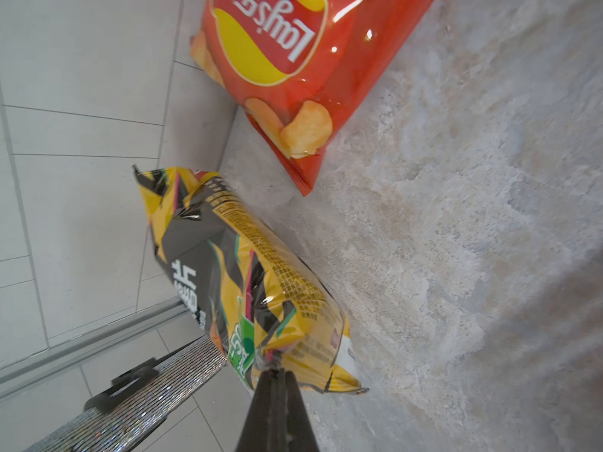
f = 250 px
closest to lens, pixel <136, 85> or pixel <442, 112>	Pixel <442, 112>.
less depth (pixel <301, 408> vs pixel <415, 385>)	Pixel <301, 408>.
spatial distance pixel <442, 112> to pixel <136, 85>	26.0 centimetres.
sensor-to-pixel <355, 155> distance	21.7 centimetres.
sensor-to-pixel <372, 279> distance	22.9 centimetres.
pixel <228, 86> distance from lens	19.6 centimetres.
